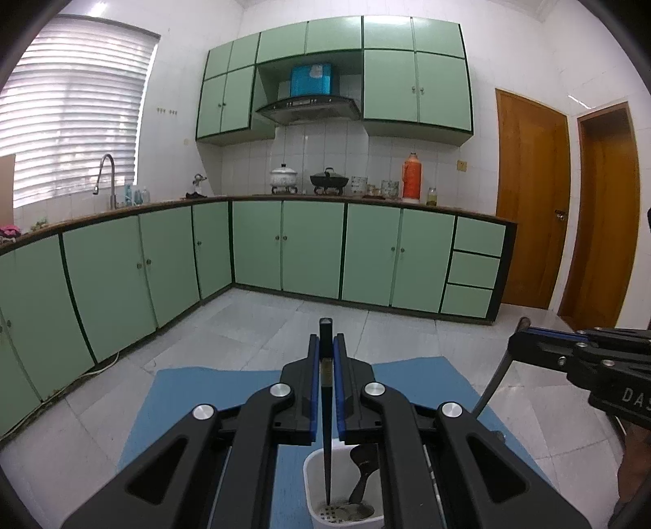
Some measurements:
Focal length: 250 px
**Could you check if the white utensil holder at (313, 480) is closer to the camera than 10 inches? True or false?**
True

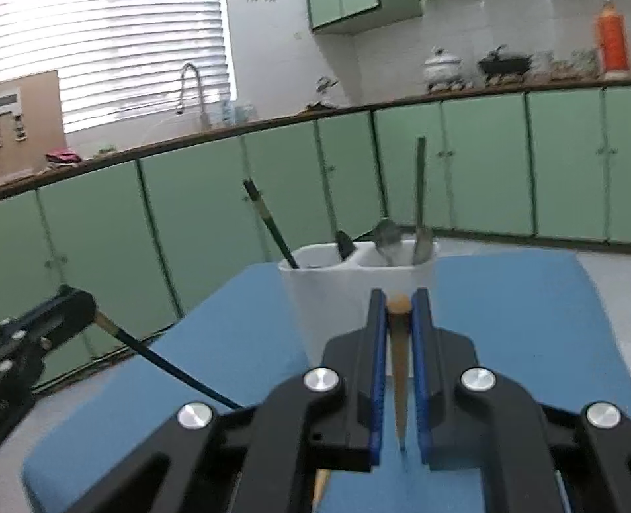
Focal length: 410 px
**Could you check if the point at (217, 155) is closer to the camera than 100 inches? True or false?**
True

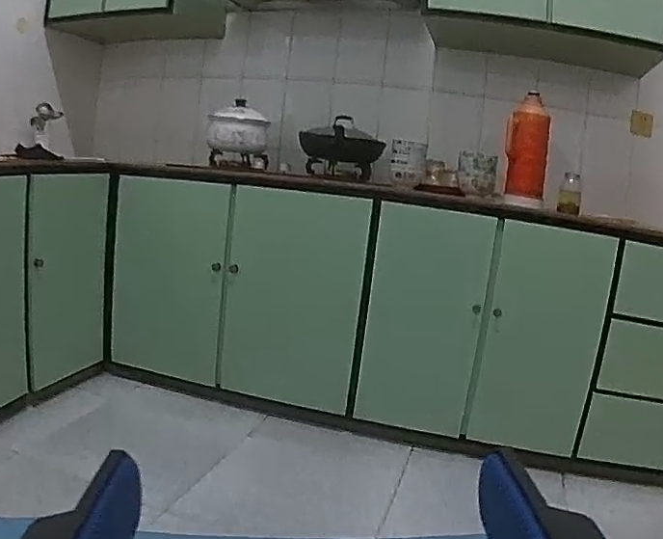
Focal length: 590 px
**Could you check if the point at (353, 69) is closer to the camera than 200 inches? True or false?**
True

